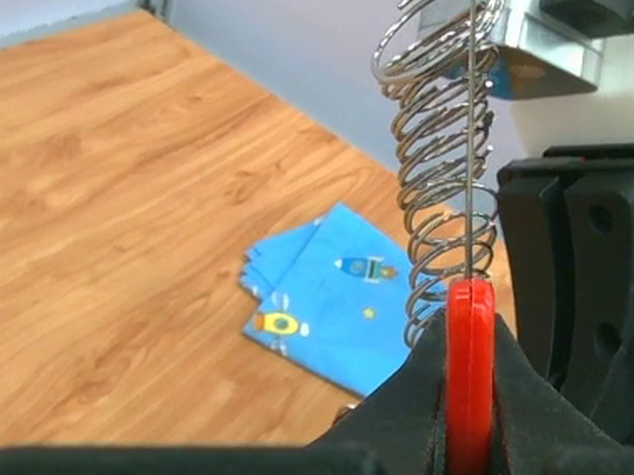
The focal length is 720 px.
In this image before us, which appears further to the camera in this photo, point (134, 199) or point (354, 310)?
point (134, 199)

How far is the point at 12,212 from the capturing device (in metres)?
0.64

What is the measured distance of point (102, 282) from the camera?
60.8 centimetres

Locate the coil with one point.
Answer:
(442, 160)

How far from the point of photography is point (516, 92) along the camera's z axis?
204 millimetres

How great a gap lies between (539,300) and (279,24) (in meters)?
0.75

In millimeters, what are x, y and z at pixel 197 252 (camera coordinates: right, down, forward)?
(-97, 13, 655)

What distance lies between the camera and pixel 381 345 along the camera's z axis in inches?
24.17

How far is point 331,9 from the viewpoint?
0.84 m

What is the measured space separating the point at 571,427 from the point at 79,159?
2.200 ft

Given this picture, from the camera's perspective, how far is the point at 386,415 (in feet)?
0.30

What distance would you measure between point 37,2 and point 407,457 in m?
0.86

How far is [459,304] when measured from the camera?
9.3 centimetres

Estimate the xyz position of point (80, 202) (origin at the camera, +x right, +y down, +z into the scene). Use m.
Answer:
(-0.193, -0.030, 0.665)

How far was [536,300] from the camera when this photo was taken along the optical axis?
0.20 metres

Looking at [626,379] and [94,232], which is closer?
[626,379]

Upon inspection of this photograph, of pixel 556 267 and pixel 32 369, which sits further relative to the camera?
pixel 32 369

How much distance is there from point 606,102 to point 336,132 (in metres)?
0.73
